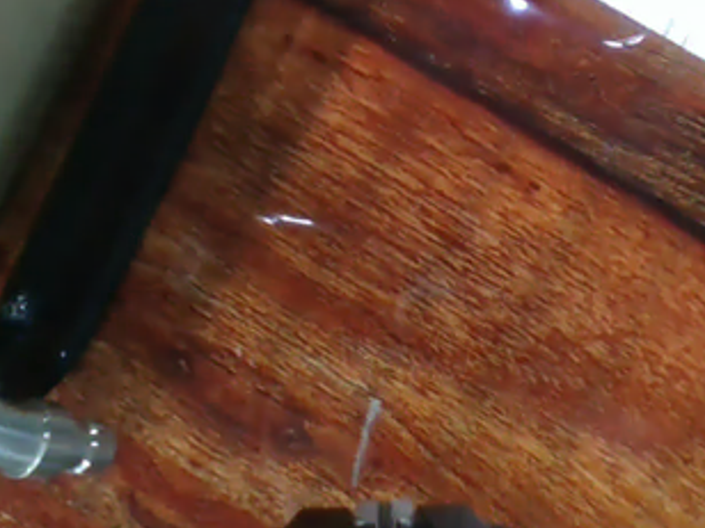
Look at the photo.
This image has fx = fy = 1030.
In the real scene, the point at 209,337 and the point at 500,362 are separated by 120 millimetres, point to point.
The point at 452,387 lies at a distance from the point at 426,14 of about 152 millimetres.
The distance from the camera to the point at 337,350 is 424 millimetres.
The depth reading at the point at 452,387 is 419 millimetres.
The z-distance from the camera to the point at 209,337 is 429 millimetres.
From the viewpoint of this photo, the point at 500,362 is 416 millimetres away.
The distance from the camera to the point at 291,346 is 426 millimetres.
